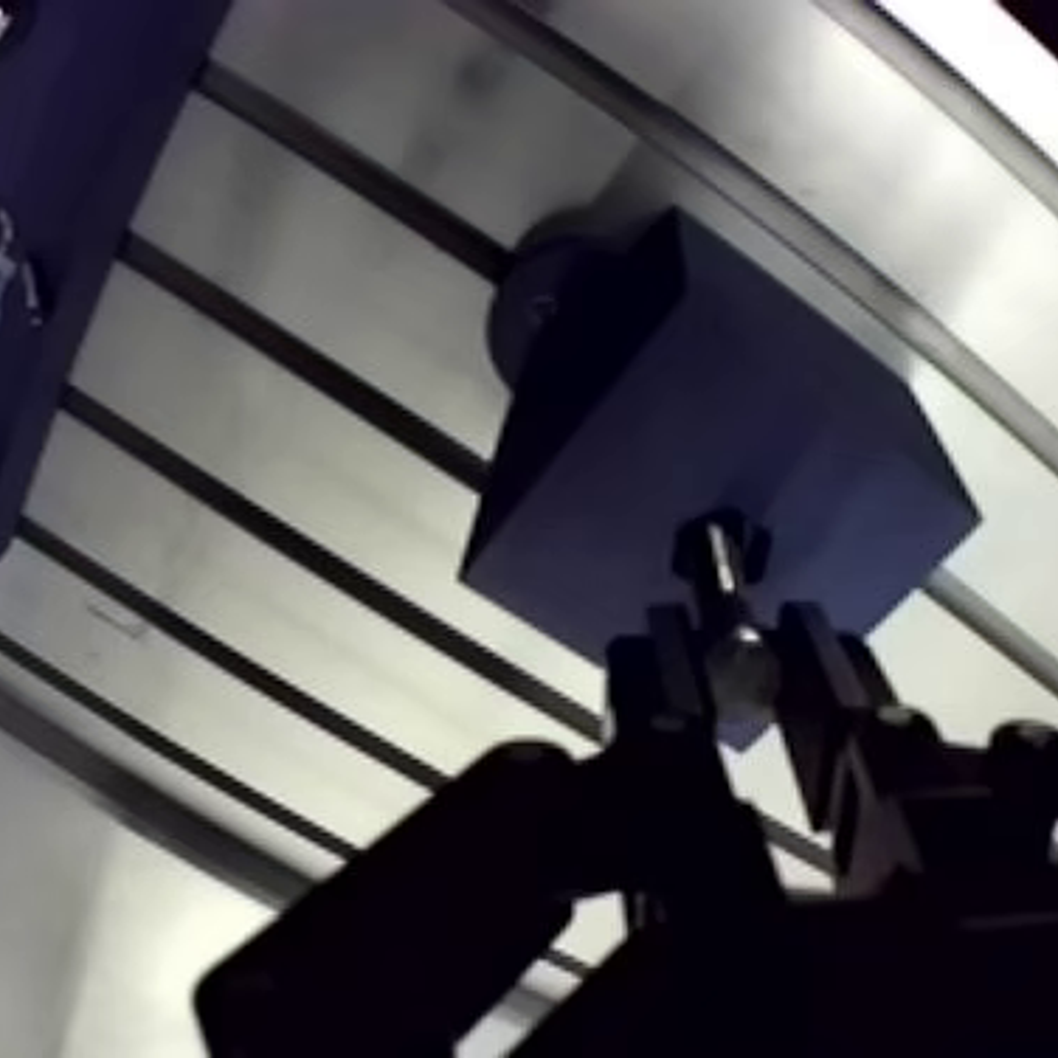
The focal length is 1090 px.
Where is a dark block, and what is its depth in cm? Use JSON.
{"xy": [704, 400], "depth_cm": 19.0}
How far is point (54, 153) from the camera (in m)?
0.238
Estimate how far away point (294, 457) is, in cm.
28.4
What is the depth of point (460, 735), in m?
0.327
